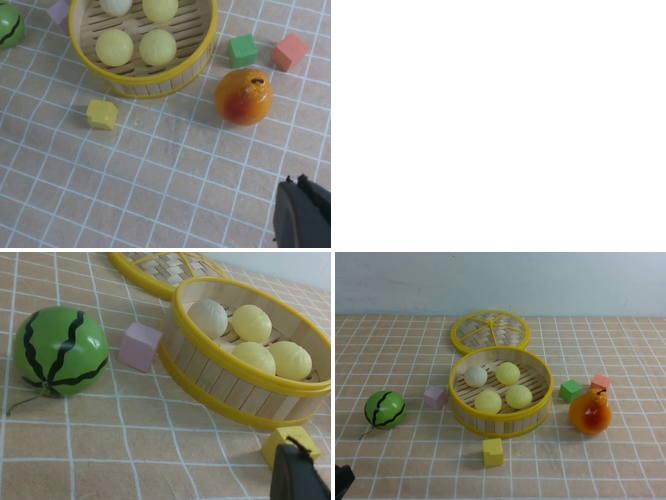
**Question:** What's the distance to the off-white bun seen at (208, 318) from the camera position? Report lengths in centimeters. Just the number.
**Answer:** 43.6

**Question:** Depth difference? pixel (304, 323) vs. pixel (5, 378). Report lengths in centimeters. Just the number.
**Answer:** 19.7

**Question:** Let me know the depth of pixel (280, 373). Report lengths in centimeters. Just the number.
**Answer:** 44.1

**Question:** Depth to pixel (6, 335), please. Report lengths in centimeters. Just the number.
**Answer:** 37.2

